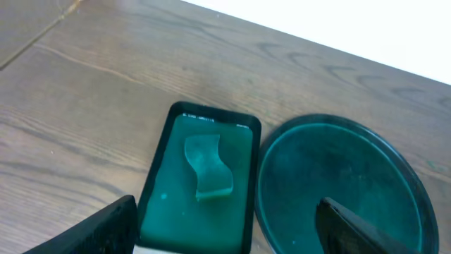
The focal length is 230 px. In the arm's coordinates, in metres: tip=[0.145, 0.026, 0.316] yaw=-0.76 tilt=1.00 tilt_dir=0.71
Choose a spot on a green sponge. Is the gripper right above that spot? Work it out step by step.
Green sponge: at (215, 177)
Going straight down, the gripper lands at: (196, 249)
Gap right in the image ≈ 0.024 m
Gap up in the image ≈ 0.114 m
Image right, in the arm's axes = (cos(yaw), sin(yaw)) = (cos(-0.76), sin(-0.76)) = (0.725, -0.689)
Image up, in the arm's axes = (-sin(yaw), cos(yaw)) = (0.689, 0.725)
Move = gap right × image right + gap up × image up = 0.024 × (0.725, -0.689) + 0.114 × (0.689, 0.725) = (0.096, 0.066) m
New position = tip + move = (0.145, 0.026) + (0.096, 0.066) = (0.241, 0.092) m
Distance to move = √(0.096² + 0.066²) = 0.116 m
Lined up (within 0.02 m)? 0.116 ≥ 0.02, so no
